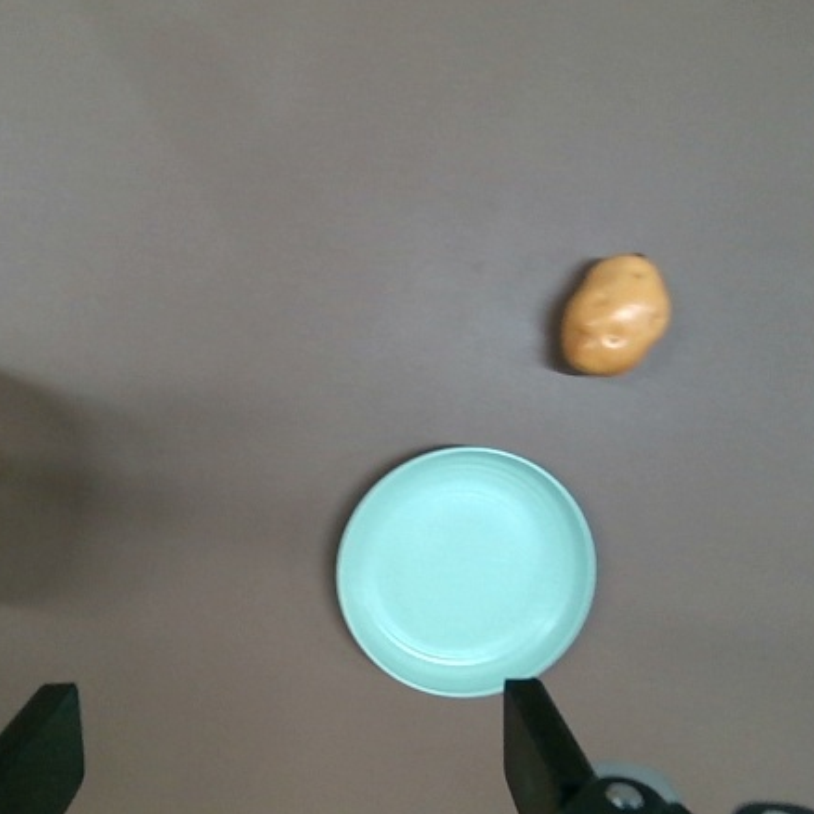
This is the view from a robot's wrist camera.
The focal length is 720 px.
**Is the potato located at (619, 311) on the gripper's right or left side?**
Right

**vertical offset of the potato located at (619, 311) from the tool axis in the end effector's frame in metres?**
Up by 0.090 m

**Along the approach direction, how far must the gripper still advance to reach the potato located at (619, 311) in metres?**
0.363 m

